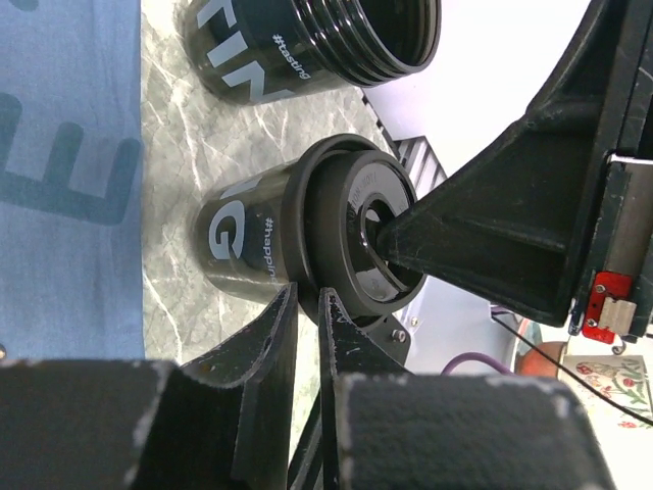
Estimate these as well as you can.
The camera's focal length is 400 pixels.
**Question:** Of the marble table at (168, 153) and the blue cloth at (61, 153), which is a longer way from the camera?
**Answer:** marble table

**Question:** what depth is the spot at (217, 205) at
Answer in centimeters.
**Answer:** 20.5

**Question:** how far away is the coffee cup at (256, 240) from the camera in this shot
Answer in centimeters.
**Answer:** 16.9

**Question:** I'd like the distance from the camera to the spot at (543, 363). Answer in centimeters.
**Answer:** 60.7

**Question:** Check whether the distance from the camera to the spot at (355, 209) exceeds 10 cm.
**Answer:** Yes

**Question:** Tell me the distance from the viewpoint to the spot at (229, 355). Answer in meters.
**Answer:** 0.082

